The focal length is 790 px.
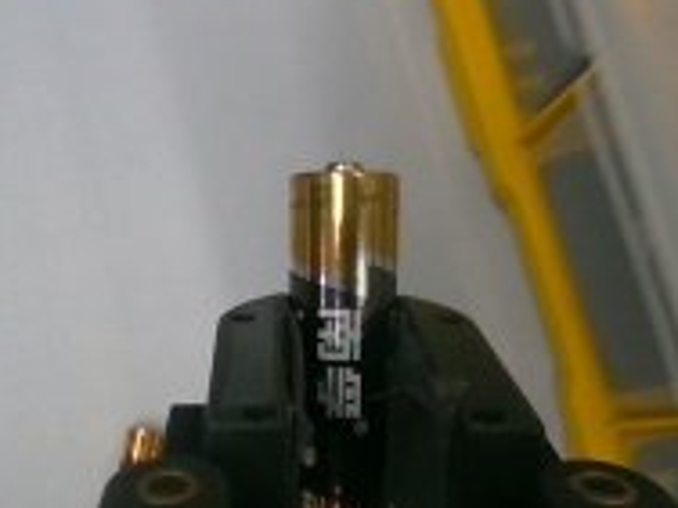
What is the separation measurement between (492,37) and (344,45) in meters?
0.065

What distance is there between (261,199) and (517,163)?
0.354ft

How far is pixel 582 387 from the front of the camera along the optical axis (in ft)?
1.054

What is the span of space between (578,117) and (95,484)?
0.231 metres

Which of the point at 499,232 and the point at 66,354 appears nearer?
the point at 66,354

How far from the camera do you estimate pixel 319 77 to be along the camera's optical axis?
14.15 inches

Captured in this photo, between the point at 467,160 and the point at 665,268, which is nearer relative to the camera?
the point at 665,268

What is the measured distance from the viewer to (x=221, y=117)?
1.137ft

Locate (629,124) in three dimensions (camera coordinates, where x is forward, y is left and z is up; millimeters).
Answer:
(257, -89, 39)

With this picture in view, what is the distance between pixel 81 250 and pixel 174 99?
79 mm

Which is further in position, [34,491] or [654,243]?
[34,491]

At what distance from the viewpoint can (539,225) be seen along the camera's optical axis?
33.5 centimetres

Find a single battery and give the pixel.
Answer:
[337,365]

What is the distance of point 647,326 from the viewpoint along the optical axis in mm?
284

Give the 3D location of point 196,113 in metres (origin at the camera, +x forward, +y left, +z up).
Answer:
(0.345, 0.063, 0.061)

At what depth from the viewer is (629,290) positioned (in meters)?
0.289

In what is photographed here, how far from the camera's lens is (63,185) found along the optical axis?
0.326 metres

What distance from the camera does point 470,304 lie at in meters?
0.347
